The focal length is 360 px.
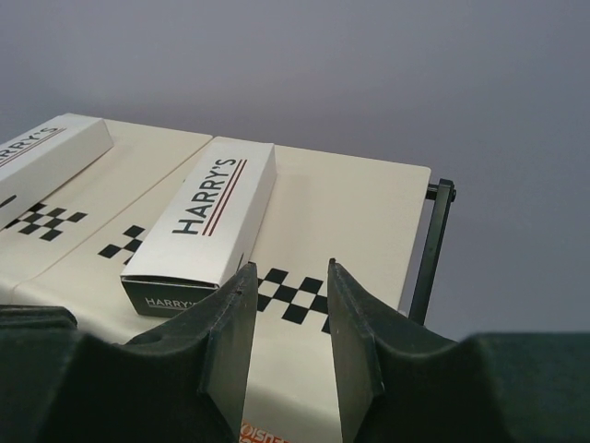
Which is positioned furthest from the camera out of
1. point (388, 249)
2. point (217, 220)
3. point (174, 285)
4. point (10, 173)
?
point (10, 173)

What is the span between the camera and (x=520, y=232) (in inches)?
16.12

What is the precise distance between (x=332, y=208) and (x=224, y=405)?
21.8 centimetres

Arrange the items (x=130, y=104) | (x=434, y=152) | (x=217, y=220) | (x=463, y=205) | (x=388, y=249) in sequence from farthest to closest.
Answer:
(x=130, y=104) > (x=463, y=205) > (x=434, y=152) > (x=388, y=249) > (x=217, y=220)

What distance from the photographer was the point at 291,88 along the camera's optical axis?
1.272 ft

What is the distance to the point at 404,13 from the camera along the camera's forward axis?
31.6 centimetres

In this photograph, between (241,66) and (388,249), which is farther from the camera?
(241,66)

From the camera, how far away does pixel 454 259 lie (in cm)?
46.1

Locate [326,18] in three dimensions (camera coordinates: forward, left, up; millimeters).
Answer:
(337, -29, 193)

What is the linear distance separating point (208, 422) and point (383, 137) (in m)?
0.37

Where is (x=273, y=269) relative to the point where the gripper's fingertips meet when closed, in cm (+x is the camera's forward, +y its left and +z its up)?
(9.1, 1.3, -1.0)

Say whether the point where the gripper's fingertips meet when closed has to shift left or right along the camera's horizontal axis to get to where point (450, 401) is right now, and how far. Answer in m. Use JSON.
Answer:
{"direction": "right", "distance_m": 0.019}

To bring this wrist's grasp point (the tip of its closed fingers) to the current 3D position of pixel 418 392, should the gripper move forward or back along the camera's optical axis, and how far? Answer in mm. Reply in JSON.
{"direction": "back", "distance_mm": 101}

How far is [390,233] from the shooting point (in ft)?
0.86

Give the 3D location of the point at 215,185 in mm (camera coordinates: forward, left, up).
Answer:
(258, 57, 28)

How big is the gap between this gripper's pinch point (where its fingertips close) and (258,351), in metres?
0.07

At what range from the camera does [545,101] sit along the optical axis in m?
0.33

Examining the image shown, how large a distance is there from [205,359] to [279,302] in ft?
0.51

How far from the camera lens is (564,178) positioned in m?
0.36

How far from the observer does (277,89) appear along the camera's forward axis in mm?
393

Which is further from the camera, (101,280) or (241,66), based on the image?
(241,66)

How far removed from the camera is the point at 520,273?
0.44m

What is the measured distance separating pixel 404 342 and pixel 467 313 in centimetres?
50.2

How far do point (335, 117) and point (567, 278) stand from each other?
1.098 ft

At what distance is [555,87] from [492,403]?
1.261ft

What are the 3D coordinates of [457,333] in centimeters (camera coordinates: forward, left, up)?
(54.0, -24.4, -16.2)
